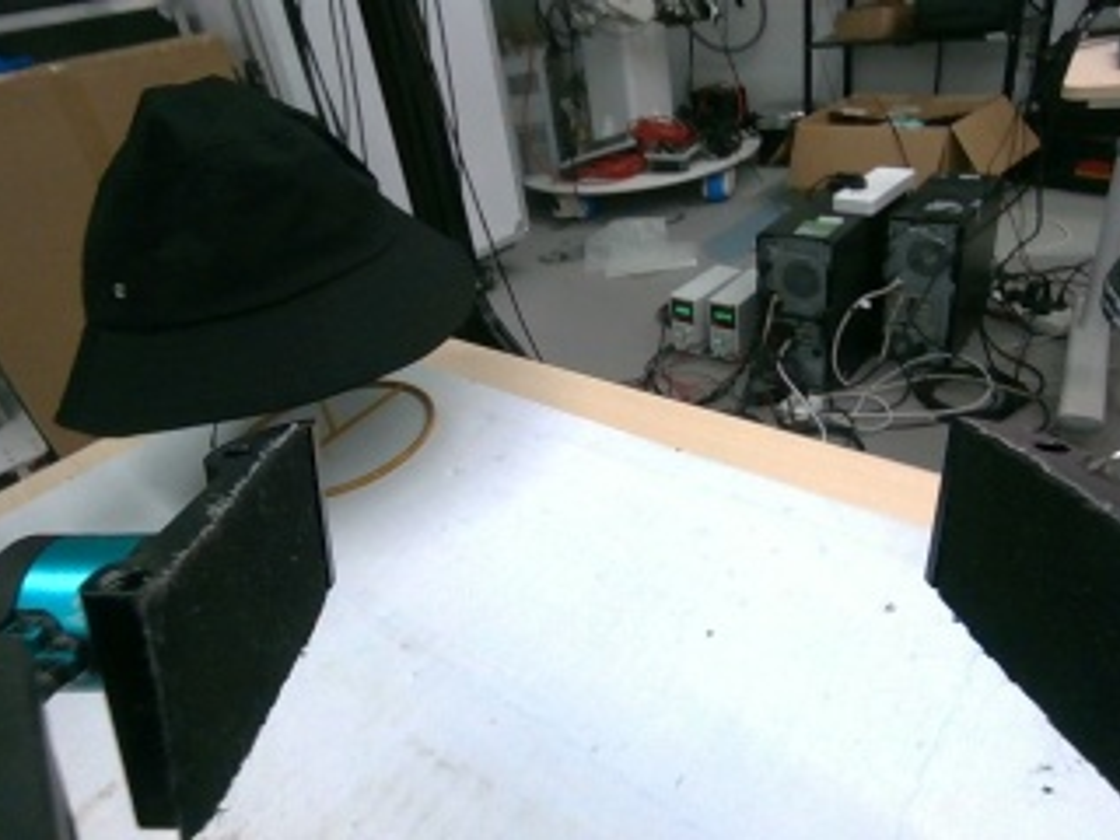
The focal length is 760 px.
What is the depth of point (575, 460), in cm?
50.5
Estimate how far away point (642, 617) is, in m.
0.381
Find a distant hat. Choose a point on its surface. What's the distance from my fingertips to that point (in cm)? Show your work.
Where the fingertips would meet: at (609, 463), depth ≈ 11.2 cm
Distant hat: at (253, 246), depth ≈ 42.6 cm
Forward = object depth - fingertip depth = 42.6 - 11.2 = 31.4 cm
Right of the fingertips ≈ -17.5 cm
Down from the fingertips ≈ -10.3 cm
Distance = sqrt(forward^2 + right^2 + down^2) = sqrt(31.4^2 + (-17.5)^2 + (-10.3)^2) = 37.4 cm
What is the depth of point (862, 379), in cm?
168.3
